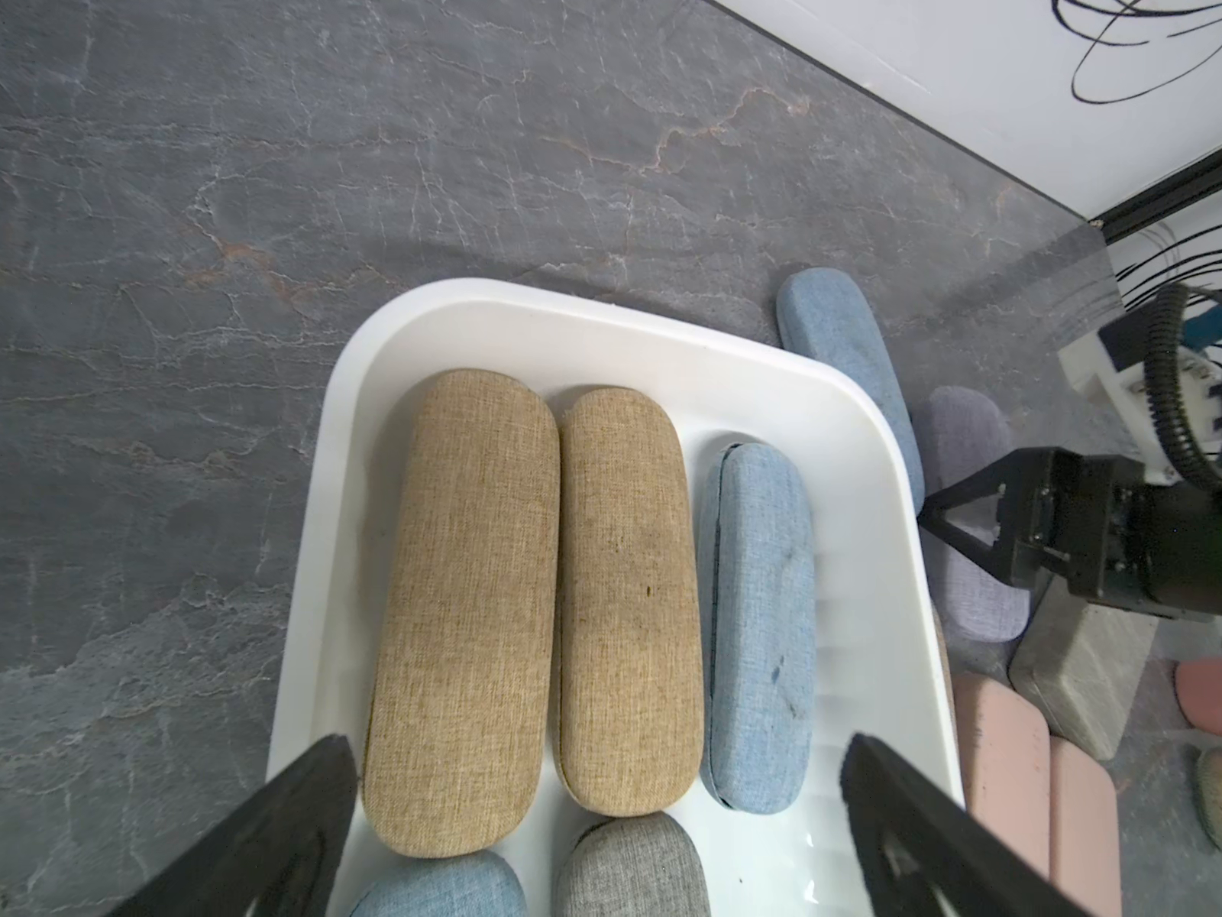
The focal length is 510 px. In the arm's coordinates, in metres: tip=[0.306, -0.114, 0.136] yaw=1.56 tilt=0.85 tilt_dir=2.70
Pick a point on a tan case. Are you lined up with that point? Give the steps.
Tan case: pixel (460, 604)
Going straight down, the gripper lands at: (487, 695)
Error right in the picture ≈ -0.010 m
Error up in the picture ≈ 0.028 m
Picture right, in the arm's axes = (cos(yaw), sin(yaw)) = (cos(1.56), sin(1.56)) = (0.011, 1.000)
Picture up, in the arm's axes = (-sin(yaw), cos(yaw)) = (-1.000, 0.011)
Move = error right × picture right + error up × picture up = -0.010 × (0.011, 1.000) + 0.028 × (-1.000, 0.011) = (-0.028, -0.010) m
New position = tip + move = (0.306, -0.114) + (-0.028, -0.010) = (0.278, -0.124) m
Distance to move = √((-0.028)² + (-0.010)²) = 0.030 m
Lined up (within 0.02 m)? 0.030 ≥ 0.02, so no
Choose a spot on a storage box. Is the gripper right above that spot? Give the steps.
Storage box: pixel (882, 476)
Going straight down, the gripper lands at: (487, 695)
Error right in the picture ≈ 0.178 m
Error up in the picture ≈ 0.085 m
Picture right, in the arm's axes = (cos(yaw), sin(yaw)) = (cos(1.56), sin(1.56)) = (0.011, 1.000)
Picture up, in the arm's axes = (-sin(yaw), cos(yaw)) = (-1.000, 0.011)
Move = error right × picture right + error up × picture up = 0.178 × (0.011, 1.000) + 0.085 × (-1.000, 0.011) = (-0.083, 0.179) m
New position = tip + move = (0.306, -0.114) + (-0.083, 0.179) = (0.223, 0.065) m
Distance to move = √((-0.083)² + 0.179²) = 0.197 m
Lined up (within 0.02 m)? 0.197 ≥ 0.02, so no
